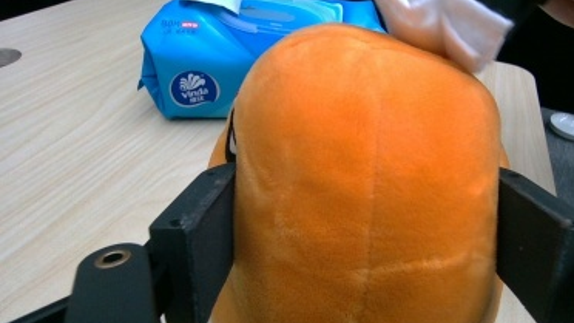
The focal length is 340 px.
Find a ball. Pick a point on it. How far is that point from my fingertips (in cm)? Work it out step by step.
Where the fingertips would meet: at (355, 183), depth ~ 11.4 cm
Ball: at (368, 190), depth ~ 7.0 cm
Ahead = object depth - fingertip depth = 7.0 - 11.4 = -4.4 cm
Right of the fingertips ~ -0.1 cm
Down from the fingertips ~ -0.1 cm
Distance = sqrt(ahead**2 + right**2 + down**2) = sqrt((-4.4)**2 + (-0.1)**2 + (-0.1)**2) = 4.4 cm
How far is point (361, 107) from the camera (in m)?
0.070
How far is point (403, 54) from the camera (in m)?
0.074
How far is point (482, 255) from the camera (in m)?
0.077
